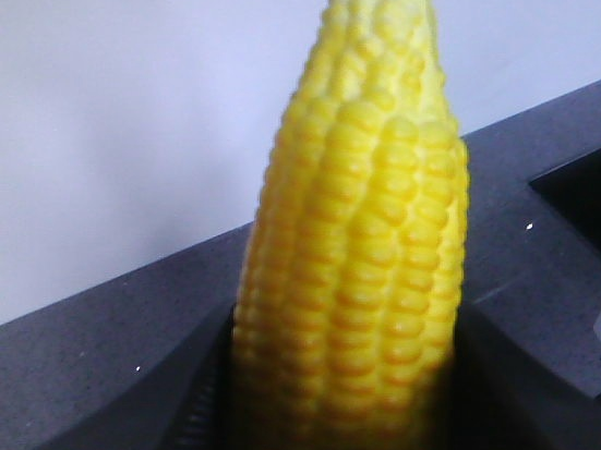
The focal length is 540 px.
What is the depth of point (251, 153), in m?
0.531
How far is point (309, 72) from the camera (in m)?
0.095
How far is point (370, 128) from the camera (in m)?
0.087
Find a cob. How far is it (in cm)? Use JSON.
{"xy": [350, 289], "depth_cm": 8.7}
